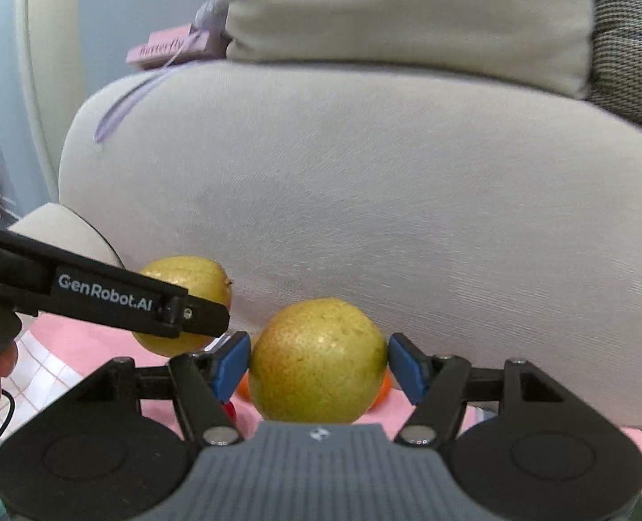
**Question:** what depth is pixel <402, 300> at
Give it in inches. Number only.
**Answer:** 10.5

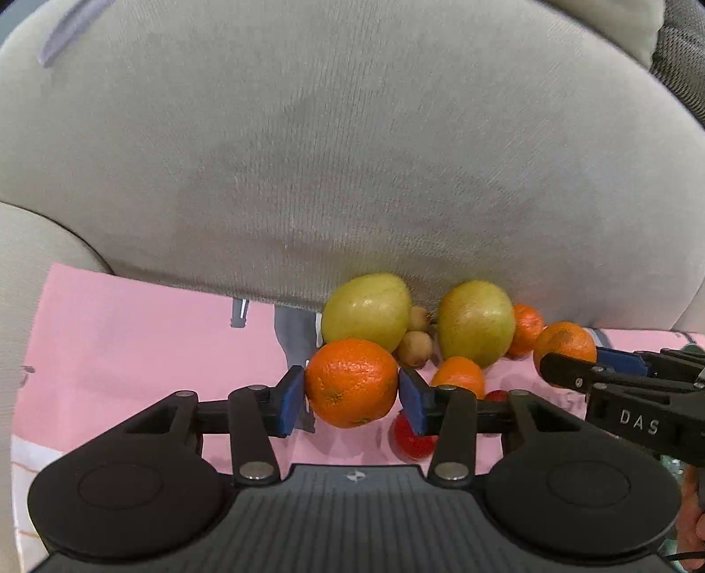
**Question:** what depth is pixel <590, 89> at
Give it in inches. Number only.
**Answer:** 6.8

